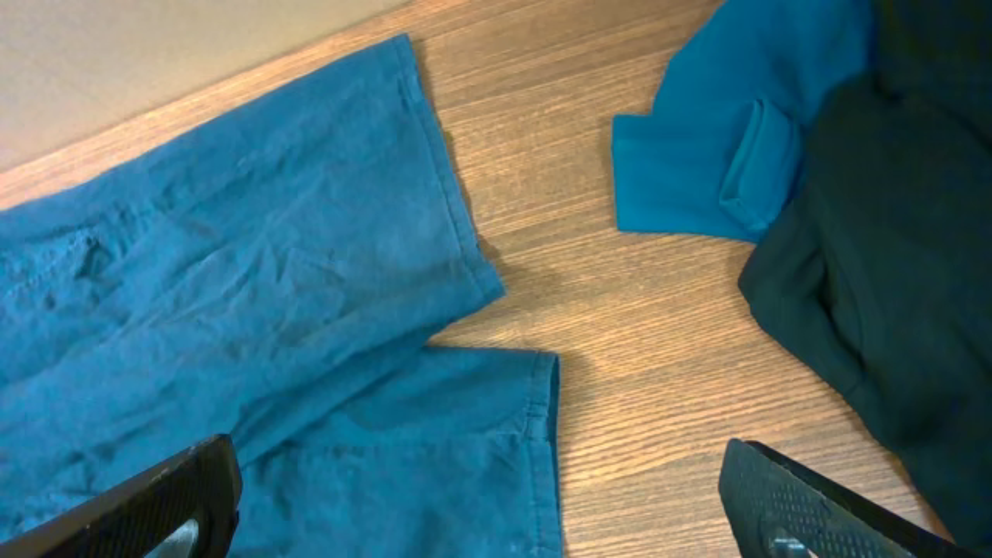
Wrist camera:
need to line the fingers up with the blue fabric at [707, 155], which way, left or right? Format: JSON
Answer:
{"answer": "right"}
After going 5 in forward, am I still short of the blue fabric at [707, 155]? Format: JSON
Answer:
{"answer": true}
